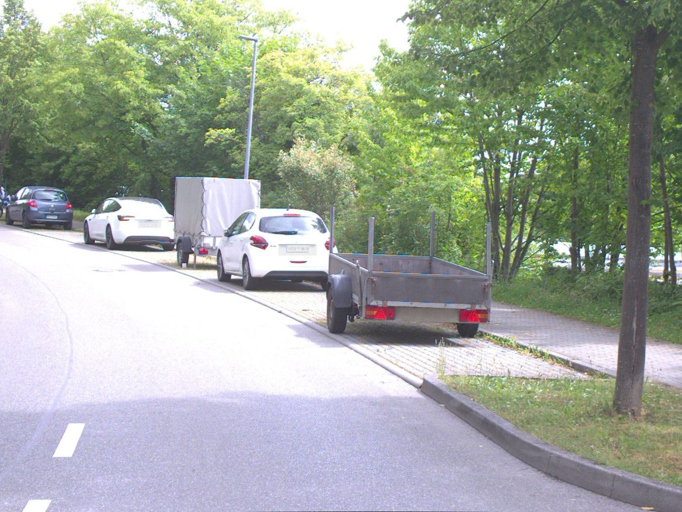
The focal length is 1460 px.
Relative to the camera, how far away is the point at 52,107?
193ft

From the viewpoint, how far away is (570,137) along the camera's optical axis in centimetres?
2601

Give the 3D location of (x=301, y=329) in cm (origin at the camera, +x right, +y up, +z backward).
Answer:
(-51, -96, -1932)

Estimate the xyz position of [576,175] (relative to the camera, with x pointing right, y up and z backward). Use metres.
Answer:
(4.14, 1.40, -25.61)

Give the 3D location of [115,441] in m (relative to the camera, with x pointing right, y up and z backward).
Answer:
(-1.54, -1.26, -9.99)

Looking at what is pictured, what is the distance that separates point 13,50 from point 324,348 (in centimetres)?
4448

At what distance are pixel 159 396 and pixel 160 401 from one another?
1.21 ft

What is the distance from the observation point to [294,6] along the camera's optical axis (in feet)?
177

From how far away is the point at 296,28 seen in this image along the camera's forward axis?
178 ft

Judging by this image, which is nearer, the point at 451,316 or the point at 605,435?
the point at 605,435

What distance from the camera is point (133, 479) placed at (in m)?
8.60

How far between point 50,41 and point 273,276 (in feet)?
118

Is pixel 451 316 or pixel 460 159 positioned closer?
pixel 451 316

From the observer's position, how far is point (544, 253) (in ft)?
105

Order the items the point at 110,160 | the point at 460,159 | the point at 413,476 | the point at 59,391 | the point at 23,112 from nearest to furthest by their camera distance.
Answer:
the point at 413,476
the point at 59,391
the point at 460,159
the point at 23,112
the point at 110,160

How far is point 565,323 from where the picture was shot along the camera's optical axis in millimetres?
20162

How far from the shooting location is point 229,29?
52.3 meters

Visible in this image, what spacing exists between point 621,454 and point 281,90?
114ft

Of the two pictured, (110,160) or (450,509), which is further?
(110,160)

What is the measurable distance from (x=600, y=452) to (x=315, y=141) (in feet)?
105

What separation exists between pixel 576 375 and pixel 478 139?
1737cm

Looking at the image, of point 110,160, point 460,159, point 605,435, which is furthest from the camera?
point 110,160

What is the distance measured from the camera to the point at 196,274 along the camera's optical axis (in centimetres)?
3115
